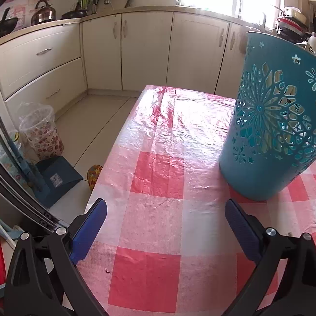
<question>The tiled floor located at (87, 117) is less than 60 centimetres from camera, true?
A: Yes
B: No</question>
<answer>B</answer>
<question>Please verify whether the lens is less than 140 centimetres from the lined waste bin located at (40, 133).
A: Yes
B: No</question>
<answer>A</answer>
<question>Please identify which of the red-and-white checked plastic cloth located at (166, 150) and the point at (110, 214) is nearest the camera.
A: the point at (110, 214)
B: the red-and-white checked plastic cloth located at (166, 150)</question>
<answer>A</answer>
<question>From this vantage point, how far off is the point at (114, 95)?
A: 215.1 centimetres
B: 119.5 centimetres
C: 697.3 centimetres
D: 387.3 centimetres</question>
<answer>B</answer>
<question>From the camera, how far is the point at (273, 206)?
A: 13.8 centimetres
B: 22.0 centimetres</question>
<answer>A</answer>
